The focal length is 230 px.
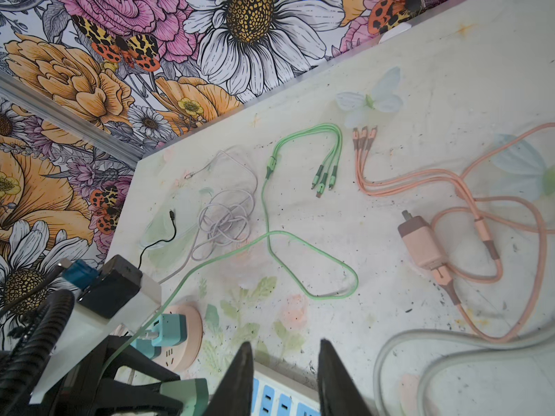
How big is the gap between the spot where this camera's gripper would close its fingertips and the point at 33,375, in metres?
0.108

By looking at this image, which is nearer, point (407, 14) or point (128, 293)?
point (128, 293)

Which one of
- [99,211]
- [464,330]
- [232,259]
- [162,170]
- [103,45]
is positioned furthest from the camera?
[99,211]

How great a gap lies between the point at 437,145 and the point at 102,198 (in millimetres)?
903

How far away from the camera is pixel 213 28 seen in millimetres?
472

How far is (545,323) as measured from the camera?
0.194 m

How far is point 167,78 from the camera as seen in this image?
1.922 feet

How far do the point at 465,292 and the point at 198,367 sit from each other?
0.395 metres

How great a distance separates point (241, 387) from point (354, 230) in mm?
278

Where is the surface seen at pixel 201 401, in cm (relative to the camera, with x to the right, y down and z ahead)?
(-7.5, 18.0, 22.7)

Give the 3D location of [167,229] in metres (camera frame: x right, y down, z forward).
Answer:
(-0.269, 0.051, 0.579)

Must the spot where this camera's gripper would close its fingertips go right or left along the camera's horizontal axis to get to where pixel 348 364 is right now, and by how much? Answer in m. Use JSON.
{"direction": "right", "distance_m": 0.080}

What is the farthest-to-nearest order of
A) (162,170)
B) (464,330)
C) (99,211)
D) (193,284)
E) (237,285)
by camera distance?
1. (99,211)
2. (162,170)
3. (193,284)
4. (237,285)
5. (464,330)

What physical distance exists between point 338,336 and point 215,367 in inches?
8.35

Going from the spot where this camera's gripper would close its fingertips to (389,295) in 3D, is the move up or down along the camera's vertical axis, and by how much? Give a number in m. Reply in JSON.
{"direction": "down", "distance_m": 0.043}

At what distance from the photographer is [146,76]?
58.8 centimetres

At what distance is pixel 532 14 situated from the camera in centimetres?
29.3

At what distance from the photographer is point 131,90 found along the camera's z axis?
631mm

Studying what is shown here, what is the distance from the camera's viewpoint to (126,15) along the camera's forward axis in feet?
1.557

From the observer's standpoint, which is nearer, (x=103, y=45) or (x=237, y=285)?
(x=237, y=285)

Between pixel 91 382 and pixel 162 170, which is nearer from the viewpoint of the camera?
pixel 91 382

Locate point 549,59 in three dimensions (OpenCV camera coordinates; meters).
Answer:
(0.315, -0.160, 0.266)

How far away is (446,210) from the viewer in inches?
10.47

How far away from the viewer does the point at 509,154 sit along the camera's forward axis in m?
0.254

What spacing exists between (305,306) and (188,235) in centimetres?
31.9

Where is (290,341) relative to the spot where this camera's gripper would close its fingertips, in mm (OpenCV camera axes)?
(15, 118, 221)

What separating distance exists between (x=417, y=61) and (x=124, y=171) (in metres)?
0.897
